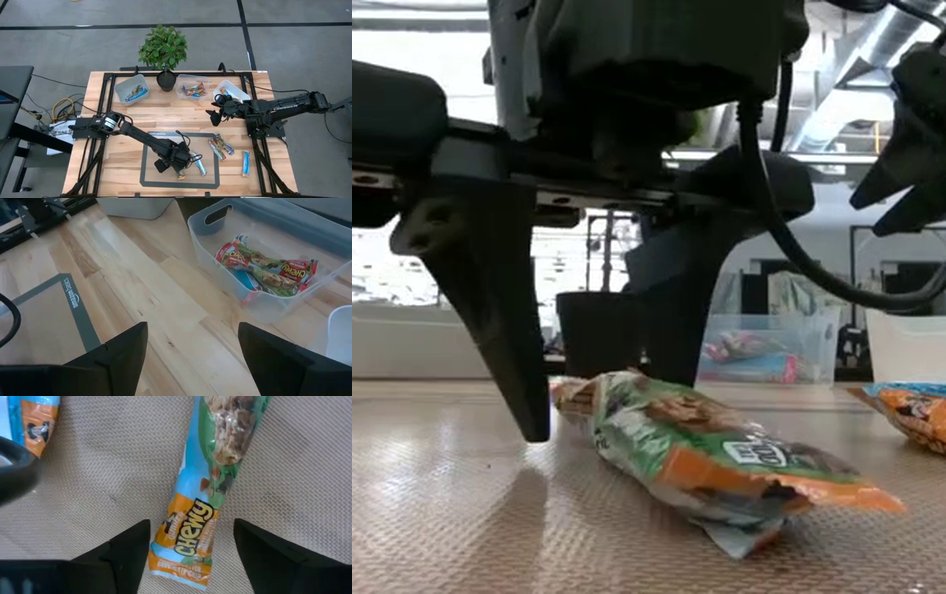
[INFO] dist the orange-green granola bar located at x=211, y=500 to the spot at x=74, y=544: 4 inches
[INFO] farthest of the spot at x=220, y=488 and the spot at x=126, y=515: The spot at x=126, y=515
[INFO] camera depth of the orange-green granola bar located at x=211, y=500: 4 inches
